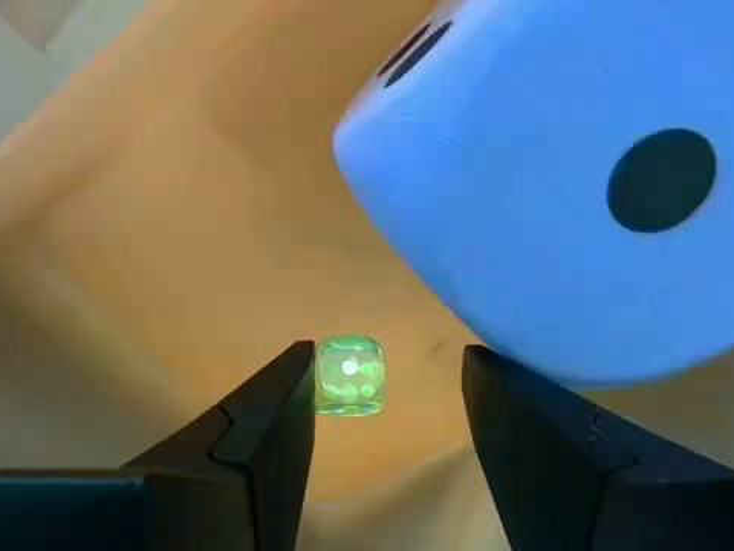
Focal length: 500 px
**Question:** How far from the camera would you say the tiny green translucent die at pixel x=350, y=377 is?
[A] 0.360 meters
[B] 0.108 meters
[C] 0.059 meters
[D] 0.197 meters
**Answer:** [B]

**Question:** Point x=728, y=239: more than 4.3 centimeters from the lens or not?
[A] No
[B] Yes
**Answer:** [B]

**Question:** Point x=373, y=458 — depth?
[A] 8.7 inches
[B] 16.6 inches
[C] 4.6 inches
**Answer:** [A]

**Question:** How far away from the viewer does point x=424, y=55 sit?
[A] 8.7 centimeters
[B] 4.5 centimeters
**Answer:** [A]

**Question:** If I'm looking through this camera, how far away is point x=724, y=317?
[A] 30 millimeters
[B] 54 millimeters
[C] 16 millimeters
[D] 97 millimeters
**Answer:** [D]

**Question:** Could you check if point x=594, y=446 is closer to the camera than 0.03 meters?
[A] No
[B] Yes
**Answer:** [A]

